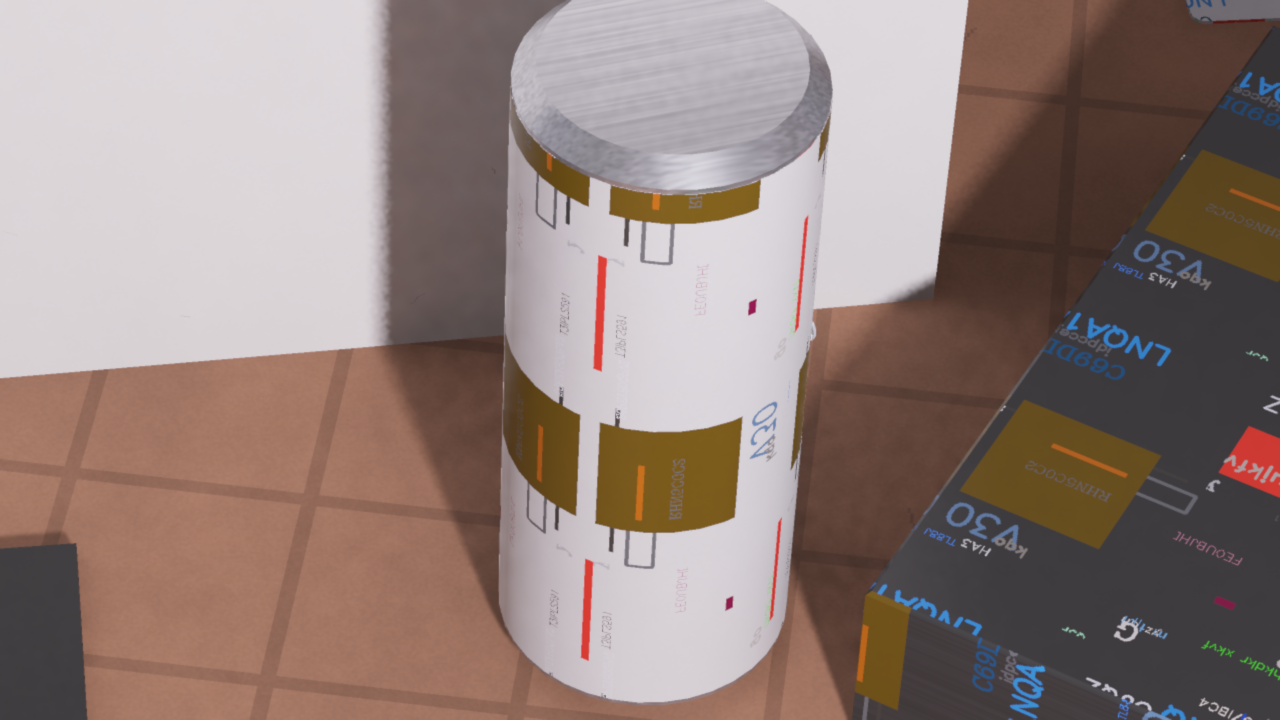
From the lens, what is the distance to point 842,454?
0.854 metres

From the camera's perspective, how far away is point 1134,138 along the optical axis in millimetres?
922

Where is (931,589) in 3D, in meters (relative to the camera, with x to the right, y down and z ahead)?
(0.051, 0.040, 0.780)

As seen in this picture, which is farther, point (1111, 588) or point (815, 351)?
point (815, 351)

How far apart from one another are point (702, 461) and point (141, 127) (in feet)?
0.440

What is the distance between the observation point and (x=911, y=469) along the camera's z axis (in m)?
0.852

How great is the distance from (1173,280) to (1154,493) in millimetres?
56

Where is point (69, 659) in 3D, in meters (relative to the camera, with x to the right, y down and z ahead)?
(-0.103, 0.054, 0.805)

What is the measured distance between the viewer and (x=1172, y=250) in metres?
0.844

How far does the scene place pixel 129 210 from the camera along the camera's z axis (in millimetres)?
835

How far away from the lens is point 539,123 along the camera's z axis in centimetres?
72.1

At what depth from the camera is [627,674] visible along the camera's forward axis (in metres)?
0.796

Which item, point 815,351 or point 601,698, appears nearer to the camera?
point 601,698

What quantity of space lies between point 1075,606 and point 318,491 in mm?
152

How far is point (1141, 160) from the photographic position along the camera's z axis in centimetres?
91.8

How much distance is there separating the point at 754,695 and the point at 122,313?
5.73 inches

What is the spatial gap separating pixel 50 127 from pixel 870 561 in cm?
17.2

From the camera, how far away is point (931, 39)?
837 mm

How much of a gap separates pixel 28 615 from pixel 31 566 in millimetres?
12

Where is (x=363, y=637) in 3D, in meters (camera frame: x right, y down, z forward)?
(-0.051, 0.051, 0.816)
